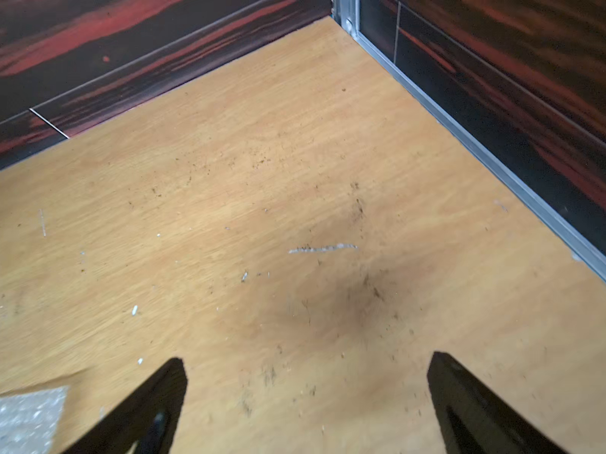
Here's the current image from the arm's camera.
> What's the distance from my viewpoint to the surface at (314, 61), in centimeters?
37.5
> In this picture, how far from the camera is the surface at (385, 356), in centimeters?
19.0
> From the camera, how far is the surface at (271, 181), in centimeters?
28.5
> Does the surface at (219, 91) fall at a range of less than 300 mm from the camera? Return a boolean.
False
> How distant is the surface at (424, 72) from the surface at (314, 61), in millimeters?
155
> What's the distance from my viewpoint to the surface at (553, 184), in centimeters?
25.3
